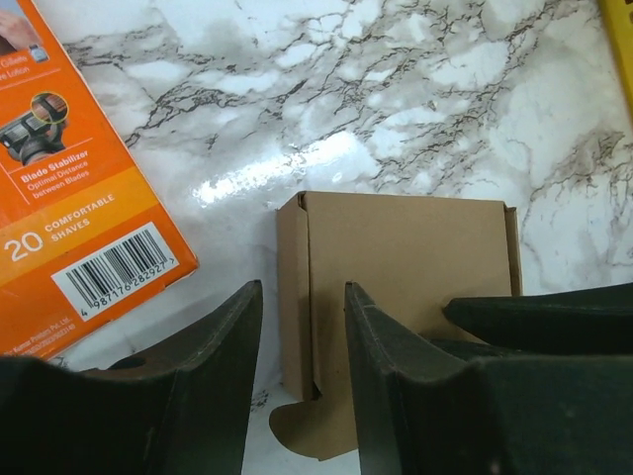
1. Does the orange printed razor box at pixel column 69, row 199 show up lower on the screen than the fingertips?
No.
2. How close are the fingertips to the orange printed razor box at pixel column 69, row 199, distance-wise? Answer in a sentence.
The distance separating the orange printed razor box at pixel column 69, row 199 from the fingertips is 0.085 m.
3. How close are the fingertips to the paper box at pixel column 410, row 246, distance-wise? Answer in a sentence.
The distance separating the paper box at pixel column 410, row 246 from the fingertips is 0.063 m.
